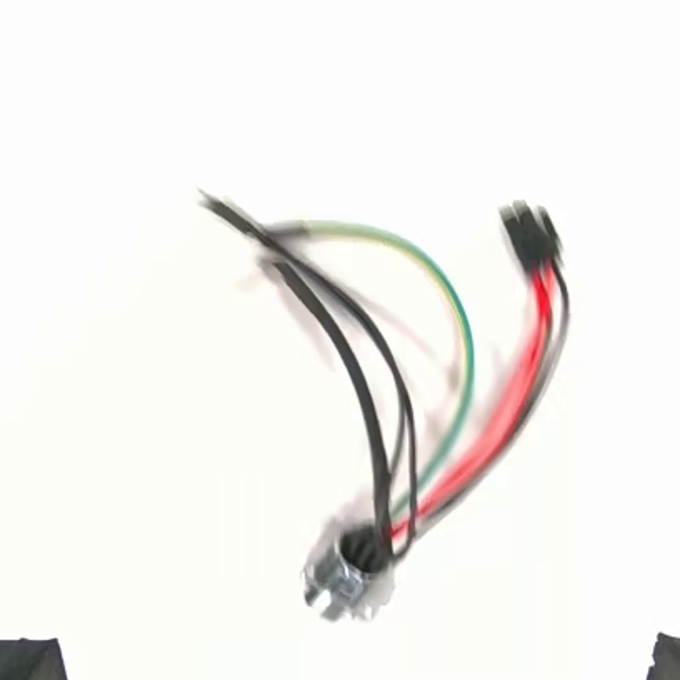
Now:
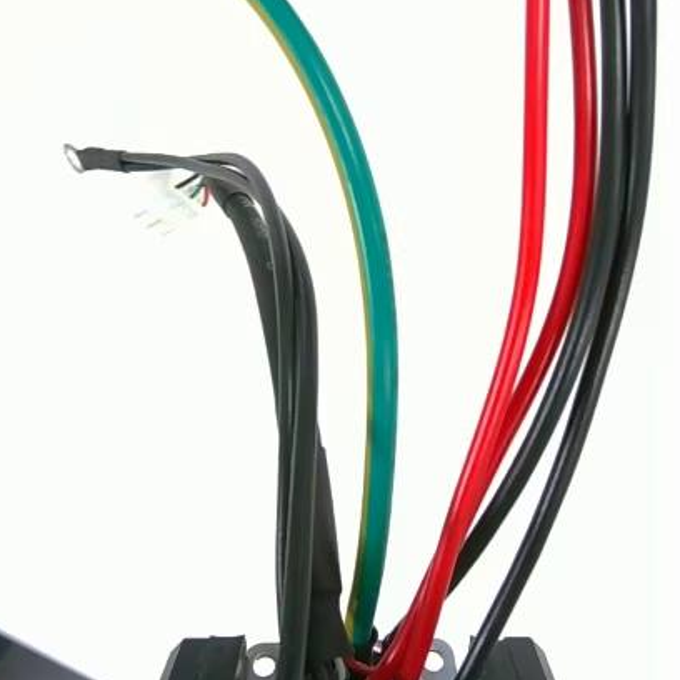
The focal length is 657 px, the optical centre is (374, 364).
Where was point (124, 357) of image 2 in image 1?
[5, 443]
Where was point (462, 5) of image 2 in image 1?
[377, 157]
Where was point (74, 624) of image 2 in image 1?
out of view
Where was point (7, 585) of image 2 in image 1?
out of view
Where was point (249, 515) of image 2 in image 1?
[119, 620]
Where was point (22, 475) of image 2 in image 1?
out of view
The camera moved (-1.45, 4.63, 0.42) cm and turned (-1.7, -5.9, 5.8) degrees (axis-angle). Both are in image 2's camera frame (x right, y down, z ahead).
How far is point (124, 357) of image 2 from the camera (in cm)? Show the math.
In image 1: (5, 443)
Lens distortion: small
Corrected for the turn = (5, 443) rotated by (1.7, 5.9, -5.8) degrees = (99, 452)
Parallax in y = 452 − 357 = 95 px
Pixels from centre = 452 − 364 = 88 px
Depth = (focal length × move down − pixels from centre × move ahead) ÷ parallax = (657 × 4.63 − 88 × 0.42) ÷ 95 = (3041.91 − 36.96) ÷ 95 = 3004.95 ÷ 95 = 31.6 cm
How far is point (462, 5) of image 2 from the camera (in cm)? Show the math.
In image 1: (377, 157)
Lens distortion: small
Corrected for the turn = (377, 157) rotated by (1.7, 5.9, -5.8) degrees = (423, 132)
Parallax in y = 132 − 5 = 127 px
Pixels from centre = 132 − 364 = -232 px
Depth = (focal length × move down − pixels from centre × move ahead) ÷ parallax = (657 × 4.63 − (-232) × 0.42) ÷ 127 = (3041.91 − (-97.44)) ÷ 127 = 3139.35 ÷ 127 = 24.7 cm
